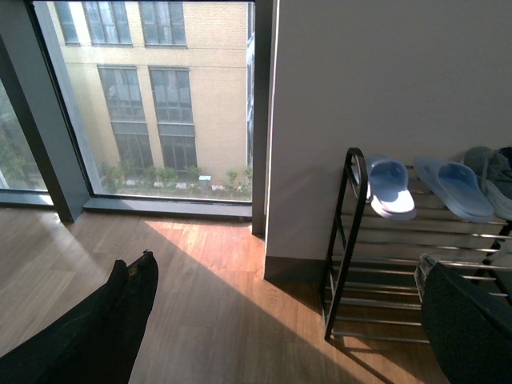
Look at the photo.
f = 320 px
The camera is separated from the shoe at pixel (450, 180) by 63.2 centimeters.
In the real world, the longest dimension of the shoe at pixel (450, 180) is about 16.8 centimeters.
